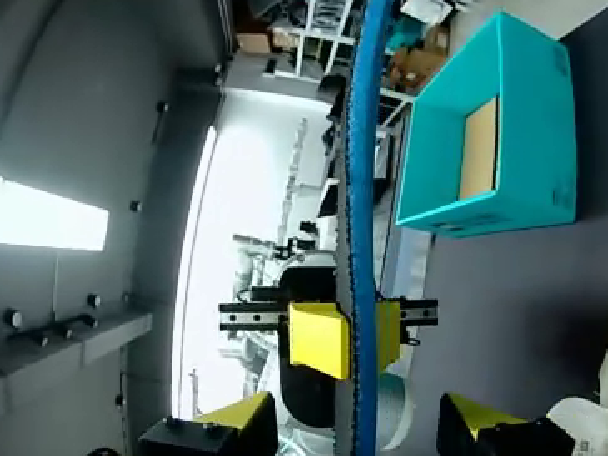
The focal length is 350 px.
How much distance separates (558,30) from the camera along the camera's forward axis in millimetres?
1302

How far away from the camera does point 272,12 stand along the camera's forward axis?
10.902 feet

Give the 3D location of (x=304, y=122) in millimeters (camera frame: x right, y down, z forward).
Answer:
(-27, -1316, 4234)

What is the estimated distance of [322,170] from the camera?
480.3 centimetres

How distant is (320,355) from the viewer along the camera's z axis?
13.2cm

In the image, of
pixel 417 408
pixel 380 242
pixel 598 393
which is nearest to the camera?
pixel 598 393

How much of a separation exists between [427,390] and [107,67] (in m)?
3.984

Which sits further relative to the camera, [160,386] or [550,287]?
[160,386]

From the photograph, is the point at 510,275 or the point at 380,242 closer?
the point at 510,275

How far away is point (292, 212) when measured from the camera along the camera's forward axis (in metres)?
4.384

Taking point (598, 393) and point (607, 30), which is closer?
point (598, 393)

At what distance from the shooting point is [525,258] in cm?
45.8

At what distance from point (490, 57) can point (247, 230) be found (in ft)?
14.582

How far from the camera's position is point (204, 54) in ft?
14.659

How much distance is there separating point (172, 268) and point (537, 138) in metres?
4.945

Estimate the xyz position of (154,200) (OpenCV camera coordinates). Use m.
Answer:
(-2.199, -0.440, 4.795)

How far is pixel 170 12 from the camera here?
3402 mm

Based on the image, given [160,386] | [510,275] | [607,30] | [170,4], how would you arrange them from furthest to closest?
[160,386], [170,4], [510,275], [607,30]

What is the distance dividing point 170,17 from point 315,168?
2.874 meters

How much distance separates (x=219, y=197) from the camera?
4.857 m

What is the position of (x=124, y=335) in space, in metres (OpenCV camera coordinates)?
(-2.266, 1.229, 3.774)

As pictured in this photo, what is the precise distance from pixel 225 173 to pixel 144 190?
126.7 centimetres

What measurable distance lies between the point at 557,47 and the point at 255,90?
497.9cm
